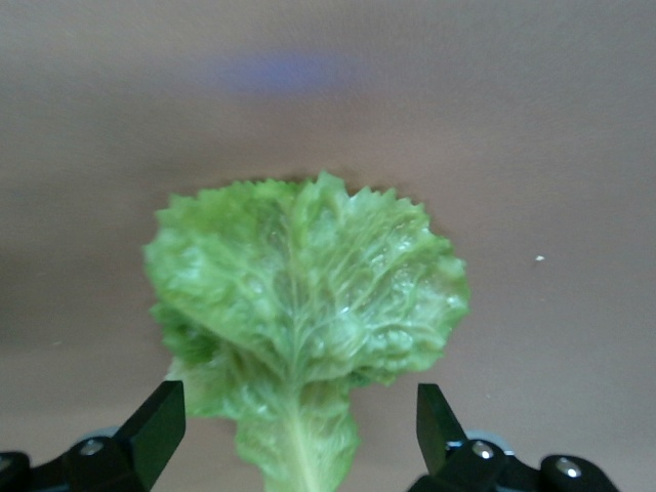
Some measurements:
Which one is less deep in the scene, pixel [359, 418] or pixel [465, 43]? For pixel [359, 418] versus pixel [465, 43], closer to the camera is pixel [465, 43].
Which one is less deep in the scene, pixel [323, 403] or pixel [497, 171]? For pixel [323, 403] versus pixel [497, 171], closer to the camera is pixel [497, 171].
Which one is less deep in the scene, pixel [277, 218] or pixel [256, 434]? For pixel [277, 218] versus pixel [256, 434], closer to the camera is pixel [277, 218].
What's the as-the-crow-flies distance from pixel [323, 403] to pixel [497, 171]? The straight-line distance between pixel [323, 403] and pixel [497, 171] is 112 mm.
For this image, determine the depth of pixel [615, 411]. Pixel [615, 411] sits 200 mm from the camera.
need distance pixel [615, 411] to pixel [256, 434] The real-world distance between pixel [615, 411] and pixel [256, 434] is approximately 180 mm.
